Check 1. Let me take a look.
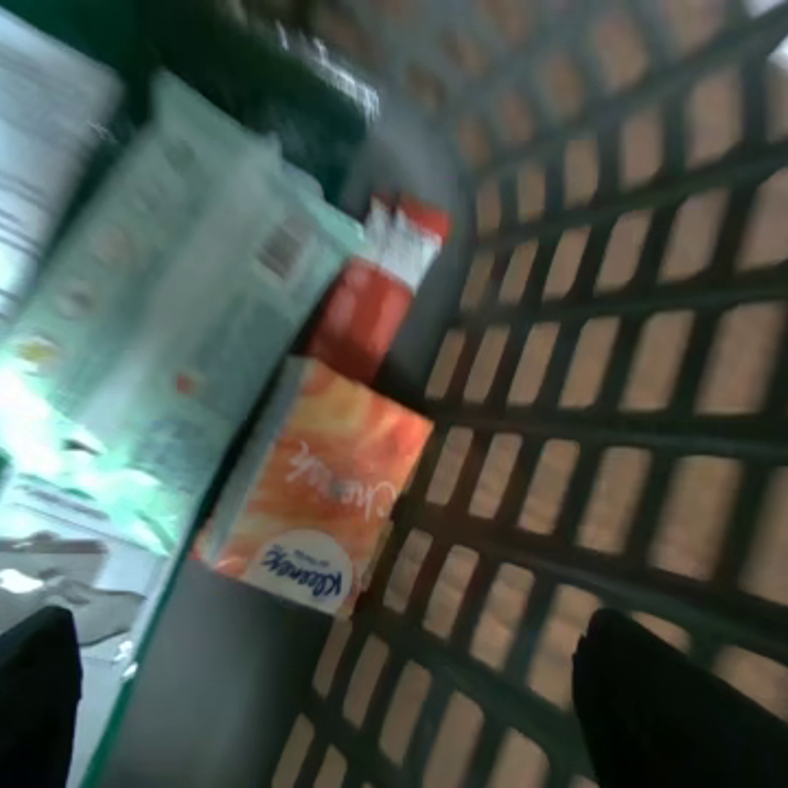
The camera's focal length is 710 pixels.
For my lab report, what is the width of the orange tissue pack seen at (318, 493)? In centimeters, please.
roughly 5.3 centimeters
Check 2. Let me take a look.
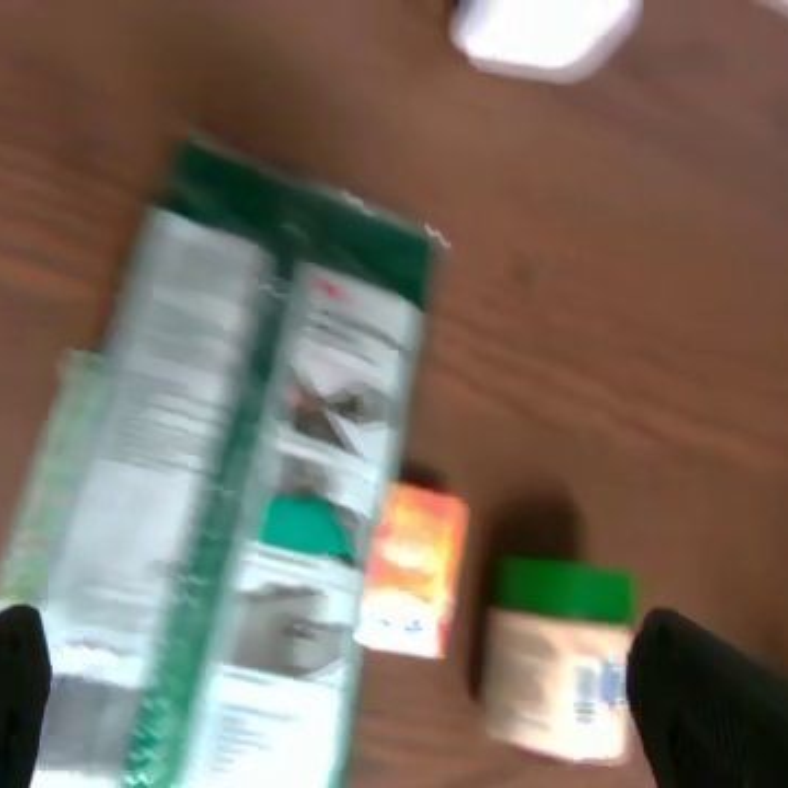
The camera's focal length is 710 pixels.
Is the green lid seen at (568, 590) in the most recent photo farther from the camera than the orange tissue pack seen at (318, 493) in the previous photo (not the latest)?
yes
